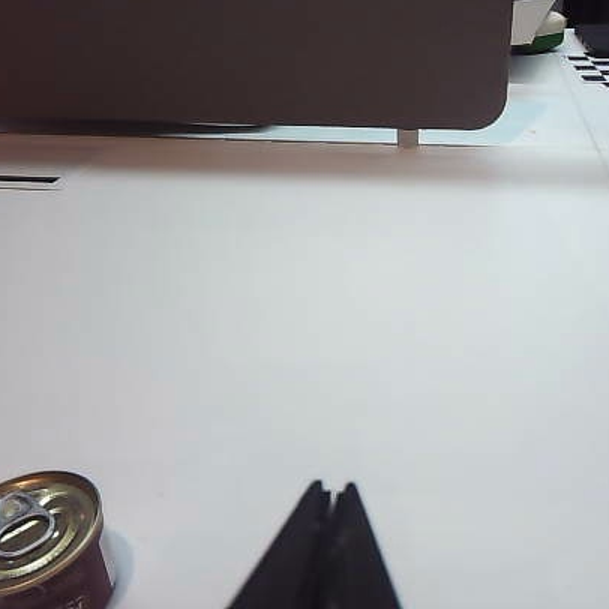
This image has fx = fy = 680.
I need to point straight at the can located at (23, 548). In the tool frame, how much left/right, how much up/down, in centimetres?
left by 12.5 / down by 13.3
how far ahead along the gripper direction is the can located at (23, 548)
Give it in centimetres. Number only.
8.4
